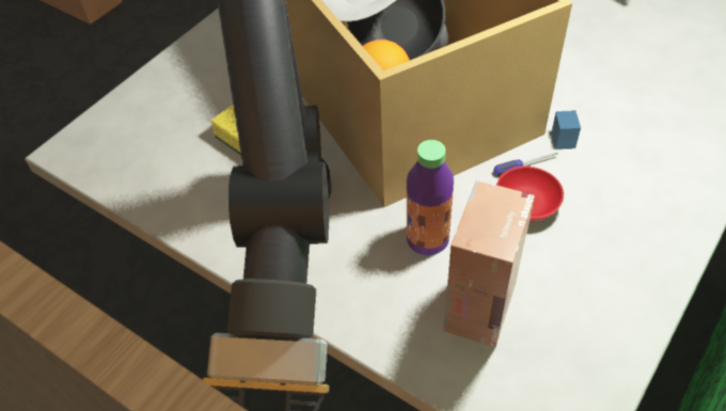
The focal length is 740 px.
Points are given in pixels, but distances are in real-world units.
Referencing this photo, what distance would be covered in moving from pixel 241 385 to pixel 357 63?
39.4 cm

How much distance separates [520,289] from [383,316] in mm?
167

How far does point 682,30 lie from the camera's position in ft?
3.849

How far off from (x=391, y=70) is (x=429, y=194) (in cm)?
14.3

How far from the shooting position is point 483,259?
720 mm

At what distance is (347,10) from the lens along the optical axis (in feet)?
3.287

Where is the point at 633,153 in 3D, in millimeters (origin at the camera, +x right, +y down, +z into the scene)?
(371, -72, 1013)

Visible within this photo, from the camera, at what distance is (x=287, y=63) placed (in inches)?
25.19

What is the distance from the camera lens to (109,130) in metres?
1.085

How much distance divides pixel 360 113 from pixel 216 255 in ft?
0.833

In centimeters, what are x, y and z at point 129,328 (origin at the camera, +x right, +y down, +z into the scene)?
(-60.8, 32.0, 193.6)

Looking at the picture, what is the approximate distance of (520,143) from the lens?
1.027m

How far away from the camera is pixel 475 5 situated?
3.450ft

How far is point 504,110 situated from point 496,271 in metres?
0.299

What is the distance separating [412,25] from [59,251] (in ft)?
4.753

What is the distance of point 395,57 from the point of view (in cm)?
94.7

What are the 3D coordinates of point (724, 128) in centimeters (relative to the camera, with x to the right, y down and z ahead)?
(50.7, -10.8, 103.5)

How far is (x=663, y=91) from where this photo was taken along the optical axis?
108.8cm
